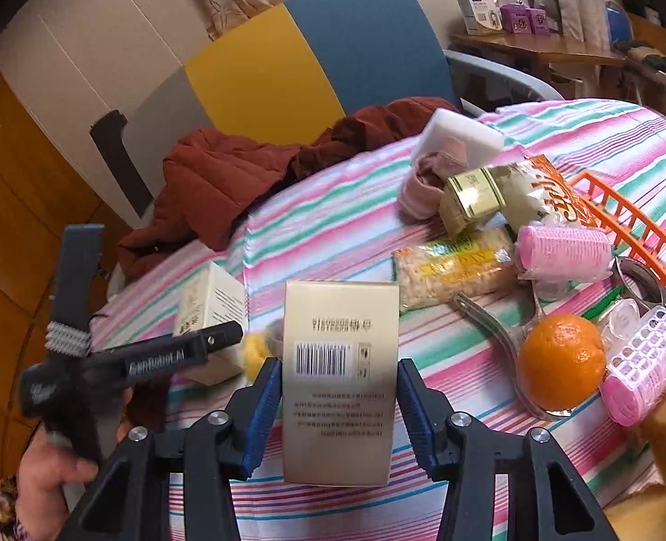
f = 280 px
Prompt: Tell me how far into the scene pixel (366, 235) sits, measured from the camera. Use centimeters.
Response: Depth: 26.8 centimeters.

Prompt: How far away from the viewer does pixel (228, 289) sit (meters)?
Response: 0.248 meters or so.

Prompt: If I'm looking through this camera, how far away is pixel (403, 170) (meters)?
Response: About 0.307 meters.

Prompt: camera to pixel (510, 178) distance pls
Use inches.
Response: Maybe 6.6 inches.

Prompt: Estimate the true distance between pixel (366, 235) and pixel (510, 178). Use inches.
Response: 5.7 inches or so.

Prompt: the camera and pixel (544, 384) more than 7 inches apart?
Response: No.

